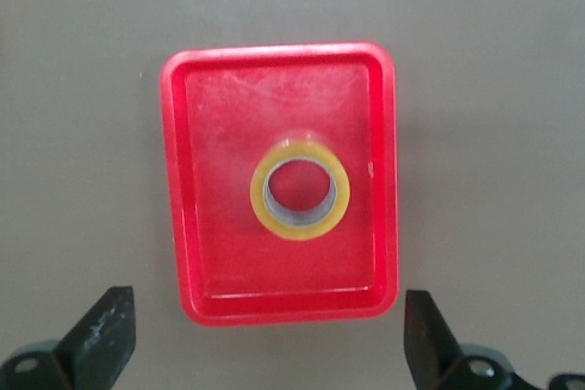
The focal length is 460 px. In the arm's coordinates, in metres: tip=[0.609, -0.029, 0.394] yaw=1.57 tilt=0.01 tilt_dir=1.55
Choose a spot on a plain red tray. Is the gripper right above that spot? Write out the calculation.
Plain red tray: at (234, 101)
Where the gripper would land: (287, 149)
Error right in the picture ~ -0.064 m
Error up in the picture ~ 0.052 m
Picture right, in the arm's axes = (cos(yaw), sin(yaw)) = (cos(1.57), sin(1.57)) = (0.001, 1.000)
Picture up, in the arm's axes = (-sin(yaw), cos(yaw)) = (-1.000, 0.001)
Move = error right * picture right + error up * picture up = -0.064 * (0.001, 1.000) + 0.052 * (-1.000, 0.001) = (-0.052, -0.064) m
New position = tip + move = (0.609, -0.029) + (-0.052, -0.064) = (0.557, -0.093) m
Distance to move = sqrt((-0.052)**2 + (-0.064)**2) = 0.082 m
Lined up (within 0.02 m)? 0.082 >= 0.02, so no
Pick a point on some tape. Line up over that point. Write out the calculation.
Tape: at (292, 226)
Where the gripper would land: (287, 149)
Error right in the picture ~ 0.003 m
Error up in the picture ~ -0.088 m
Picture right, in the arm's axes = (cos(yaw), sin(yaw)) = (cos(1.57), sin(1.57)) = (0.001, 1.000)
Picture up, in the arm's axes = (-sin(yaw), cos(yaw)) = (-1.000, 0.001)
Move = error right * picture right + error up * picture up = 0.003 * (0.001, 1.000) + (-0.088) * (-1.000, 0.001) = (0.088, 0.003) m
New position = tip + move = (0.609, -0.029) + (0.088, 0.003) = (0.697, -0.026) m
Distance to move = sqrt(0.088**2 + 0.003**2) = 0.088 m
Already lined up (within 0.02 m)? 0.088 >= 0.02, so no
